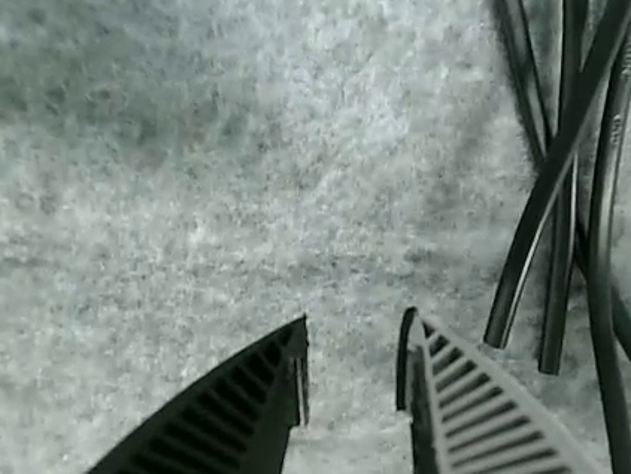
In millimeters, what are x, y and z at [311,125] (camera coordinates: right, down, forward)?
(-1, -25, 152)

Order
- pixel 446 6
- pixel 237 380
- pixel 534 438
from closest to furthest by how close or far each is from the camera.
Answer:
pixel 534 438 → pixel 237 380 → pixel 446 6

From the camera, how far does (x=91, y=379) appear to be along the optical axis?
0.570 ft

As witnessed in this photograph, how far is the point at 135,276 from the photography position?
165mm

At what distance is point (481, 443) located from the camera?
9.0 cm

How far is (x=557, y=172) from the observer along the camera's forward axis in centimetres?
14.1

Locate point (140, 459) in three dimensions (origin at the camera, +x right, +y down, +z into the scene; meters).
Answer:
(-0.024, 0.030, 0.093)

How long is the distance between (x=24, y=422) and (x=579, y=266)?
146 mm

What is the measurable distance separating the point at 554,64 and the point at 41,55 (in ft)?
0.37

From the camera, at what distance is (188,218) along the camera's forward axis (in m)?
0.16

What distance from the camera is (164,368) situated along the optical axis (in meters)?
0.17

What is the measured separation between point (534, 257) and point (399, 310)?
1.40 inches

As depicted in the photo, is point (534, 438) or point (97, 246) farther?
point (97, 246)

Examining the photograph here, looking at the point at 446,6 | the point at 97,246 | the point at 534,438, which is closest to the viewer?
the point at 534,438

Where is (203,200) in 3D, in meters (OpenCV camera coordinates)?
(-0.026, -0.009, 0.159)

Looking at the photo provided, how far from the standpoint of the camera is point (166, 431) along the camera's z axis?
3.88 inches

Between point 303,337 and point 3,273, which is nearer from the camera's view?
point 303,337

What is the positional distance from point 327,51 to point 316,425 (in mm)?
95

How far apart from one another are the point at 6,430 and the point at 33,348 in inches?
1.03

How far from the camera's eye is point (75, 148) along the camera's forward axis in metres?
0.16

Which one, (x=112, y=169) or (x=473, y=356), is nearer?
(x=473, y=356)

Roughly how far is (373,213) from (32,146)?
79mm

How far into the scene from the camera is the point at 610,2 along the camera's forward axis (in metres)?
0.13
